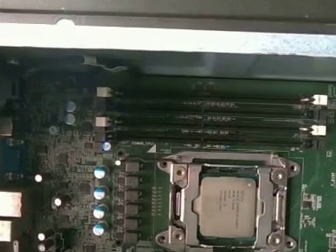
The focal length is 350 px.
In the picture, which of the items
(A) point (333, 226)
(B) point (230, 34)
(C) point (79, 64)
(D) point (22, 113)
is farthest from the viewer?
(D) point (22, 113)

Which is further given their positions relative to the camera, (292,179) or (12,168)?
(12,168)

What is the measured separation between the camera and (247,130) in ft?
0.824

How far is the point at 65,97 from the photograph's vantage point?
27.1 cm

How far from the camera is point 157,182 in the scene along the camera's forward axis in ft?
0.864

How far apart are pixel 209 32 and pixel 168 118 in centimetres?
15.6

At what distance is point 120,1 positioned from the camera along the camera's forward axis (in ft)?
0.358

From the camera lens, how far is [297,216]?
250 mm

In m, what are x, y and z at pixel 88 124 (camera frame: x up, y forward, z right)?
(0.001, 0.269, -0.058)

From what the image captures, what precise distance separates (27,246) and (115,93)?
0.130m

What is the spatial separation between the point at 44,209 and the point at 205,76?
157 mm

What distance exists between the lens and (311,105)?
9.42 inches

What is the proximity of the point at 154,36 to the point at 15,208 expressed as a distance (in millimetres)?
188

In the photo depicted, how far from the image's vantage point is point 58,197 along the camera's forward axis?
0.264 metres

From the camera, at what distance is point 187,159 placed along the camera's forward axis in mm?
258

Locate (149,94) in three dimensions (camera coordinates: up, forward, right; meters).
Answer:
(0.023, 0.262, -0.013)

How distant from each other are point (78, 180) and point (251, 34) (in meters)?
0.203

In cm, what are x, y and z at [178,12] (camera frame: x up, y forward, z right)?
(3.4, 10.7, 0.3)

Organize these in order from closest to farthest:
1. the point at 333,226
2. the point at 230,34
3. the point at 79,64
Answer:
the point at 230,34 < the point at 79,64 < the point at 333,226

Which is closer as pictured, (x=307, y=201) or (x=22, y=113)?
(x=307, y=201)

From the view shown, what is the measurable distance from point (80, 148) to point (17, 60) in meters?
0.080

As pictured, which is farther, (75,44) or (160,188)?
(160,188)

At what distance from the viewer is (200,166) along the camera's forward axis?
0.824ft
